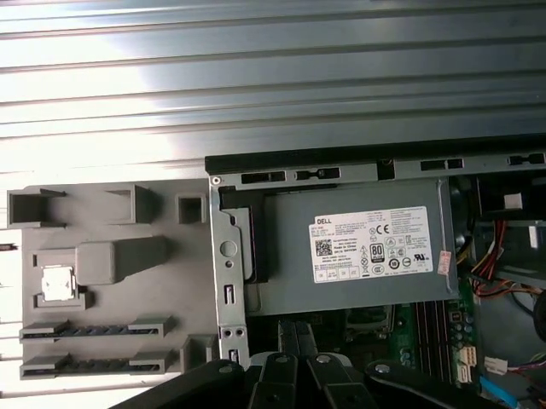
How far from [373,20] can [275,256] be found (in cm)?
32.3

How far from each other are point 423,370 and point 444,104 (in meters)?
0.294

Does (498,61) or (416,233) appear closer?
(416,233)

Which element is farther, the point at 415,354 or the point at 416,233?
the point at 415,354

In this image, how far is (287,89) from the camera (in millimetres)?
382

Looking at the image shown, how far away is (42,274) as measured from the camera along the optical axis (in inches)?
13.93

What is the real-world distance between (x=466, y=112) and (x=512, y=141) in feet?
0.657

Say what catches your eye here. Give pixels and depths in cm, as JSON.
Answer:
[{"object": "cpu", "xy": [56, 284], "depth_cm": 35.0}]

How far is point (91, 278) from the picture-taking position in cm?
22.6

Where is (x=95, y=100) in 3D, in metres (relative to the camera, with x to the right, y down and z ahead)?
(-0.200, -0.123, 0.378)

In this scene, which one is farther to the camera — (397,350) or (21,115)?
(21,115)

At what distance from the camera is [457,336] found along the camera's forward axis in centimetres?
34.3

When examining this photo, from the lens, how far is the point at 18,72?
37.8 centimetres

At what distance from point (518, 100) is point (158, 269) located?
45.1 cm

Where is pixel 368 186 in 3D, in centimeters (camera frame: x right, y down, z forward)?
(6.1, -1.5, 21.8)

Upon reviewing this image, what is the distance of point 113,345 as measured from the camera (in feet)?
1.183

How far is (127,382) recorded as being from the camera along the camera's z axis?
36.4 centimetres

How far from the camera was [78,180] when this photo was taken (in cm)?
37.4
